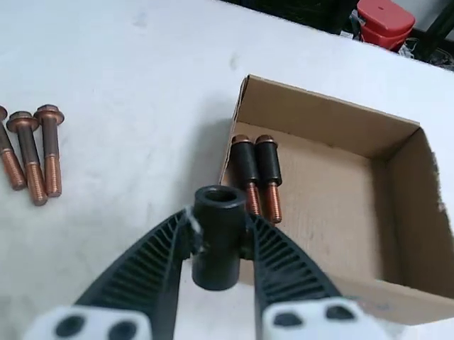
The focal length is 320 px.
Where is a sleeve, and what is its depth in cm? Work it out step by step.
Location: (216, 238)
Opposite edges: (219, 185), (219, 290)
Span in pixels = 290 - 185 = 105 px
Real span ~ 4.2 cm
Distance from the camera = focal length * real span / span in pixels = 320 * 4.2 / 105 = 12.8 cm
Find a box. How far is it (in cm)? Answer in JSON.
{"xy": [334, 124], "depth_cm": 29.4}
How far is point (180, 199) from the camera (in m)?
0.251
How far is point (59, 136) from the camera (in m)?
0.259
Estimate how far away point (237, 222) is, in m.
0.119
